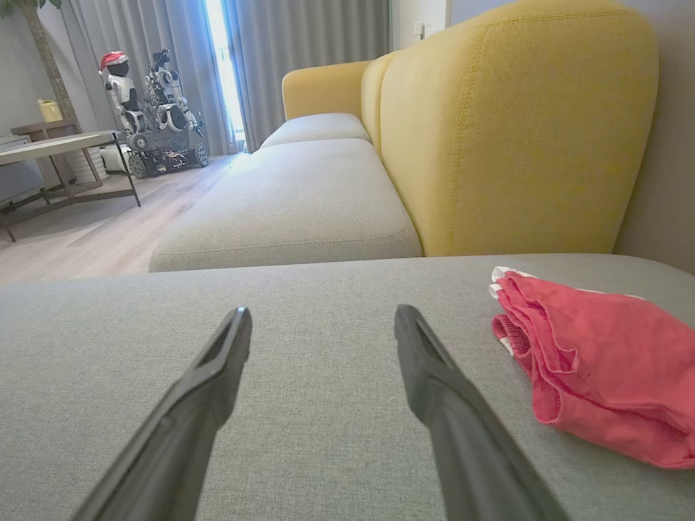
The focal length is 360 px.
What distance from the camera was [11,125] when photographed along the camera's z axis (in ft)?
8.18

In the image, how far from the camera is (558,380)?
0.763 feet

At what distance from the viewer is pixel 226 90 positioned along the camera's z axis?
354.7 centimetres

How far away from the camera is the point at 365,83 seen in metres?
2.34

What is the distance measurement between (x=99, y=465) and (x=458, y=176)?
582 mm

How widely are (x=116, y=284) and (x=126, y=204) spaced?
86.20 inches

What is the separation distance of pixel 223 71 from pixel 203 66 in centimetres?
18.9

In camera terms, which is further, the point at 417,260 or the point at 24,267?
the point at 24,267

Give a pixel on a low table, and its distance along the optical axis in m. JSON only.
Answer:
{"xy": [49, 153], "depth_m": 1.838}

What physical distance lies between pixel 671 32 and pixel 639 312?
480mm

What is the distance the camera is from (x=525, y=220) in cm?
60.9

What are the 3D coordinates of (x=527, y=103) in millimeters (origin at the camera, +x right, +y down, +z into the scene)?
(251, -220, 535)

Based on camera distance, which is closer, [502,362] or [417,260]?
[502,362]

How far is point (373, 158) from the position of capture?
1.24 m

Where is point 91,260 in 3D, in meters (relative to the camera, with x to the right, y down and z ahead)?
(-1.158, -0.002, 1.514)

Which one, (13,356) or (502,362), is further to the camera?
(13,356)

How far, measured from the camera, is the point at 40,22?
263.1 cm

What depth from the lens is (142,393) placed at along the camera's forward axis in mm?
284
